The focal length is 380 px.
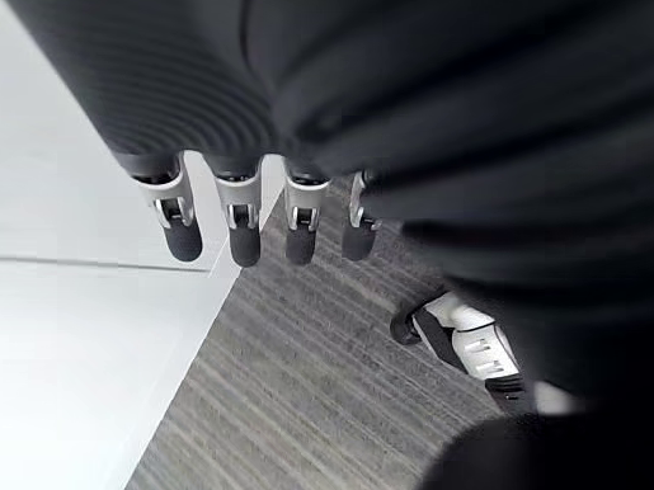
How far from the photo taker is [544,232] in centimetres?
6.6

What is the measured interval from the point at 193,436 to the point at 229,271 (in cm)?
33.3

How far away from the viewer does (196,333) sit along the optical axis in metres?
0.727

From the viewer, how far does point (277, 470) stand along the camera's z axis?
671 mm

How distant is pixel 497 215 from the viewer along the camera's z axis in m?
0.068

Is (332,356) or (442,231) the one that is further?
(332,356)

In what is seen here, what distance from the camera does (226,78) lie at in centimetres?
7.0

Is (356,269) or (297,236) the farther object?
(356,269)

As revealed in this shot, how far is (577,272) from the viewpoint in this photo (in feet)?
0.222

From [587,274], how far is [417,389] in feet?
1.984

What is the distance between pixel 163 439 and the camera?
73.9cm

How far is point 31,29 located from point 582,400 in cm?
12.1

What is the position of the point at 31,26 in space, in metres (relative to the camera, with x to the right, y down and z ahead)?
(-0.049, -0.036, 0.064)

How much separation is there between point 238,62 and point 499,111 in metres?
0.043

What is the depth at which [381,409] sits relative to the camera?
0.631 meters

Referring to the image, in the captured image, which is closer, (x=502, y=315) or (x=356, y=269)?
(x=502, y=315)

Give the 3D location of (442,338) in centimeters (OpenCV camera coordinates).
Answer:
(15.3, 12.4, 50.7)

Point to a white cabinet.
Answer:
(9, 373)
